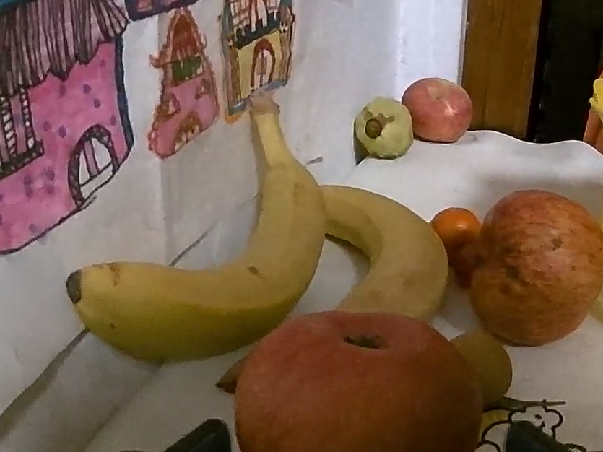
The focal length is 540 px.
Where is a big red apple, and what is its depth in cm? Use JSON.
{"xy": [356, 419], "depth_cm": 12.5}
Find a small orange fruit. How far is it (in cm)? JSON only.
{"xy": [455, 230], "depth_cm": 27.2}
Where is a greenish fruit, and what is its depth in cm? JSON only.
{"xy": [383, 127], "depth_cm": 41.4}
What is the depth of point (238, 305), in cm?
19.4
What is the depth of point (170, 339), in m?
0.180
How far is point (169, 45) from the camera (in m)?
0.175
